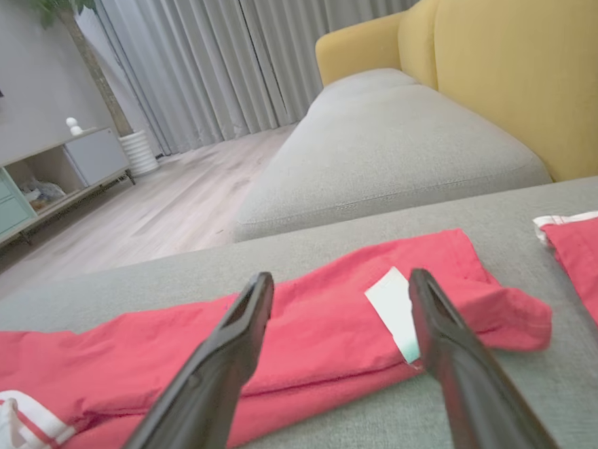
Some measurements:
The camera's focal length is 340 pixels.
From where this photo was taken, how far away is point (70, 102)? Answer: 3.0 meters
I'm trying to figure out how much farther back point (594, 19) is than the garment at (322, 337). Any idea? Answer: 0.2 meters
Which is further off, point (345, 49) or point (470, 140)? Answer: point (345, 49)
Which has the lower depth value, point (129, 94) or point (419, 45)? Answer: point (419, 45)
Give the depth of point (267, 89) relative to the camera. Answer: 3.5 meters
what's the real distance point (345, 49) to the garment at (322, 337) Answer: 2.7 meters
Using depth, how far is point (267, 89) from point (70, 102)? Answer: 1.7 meters
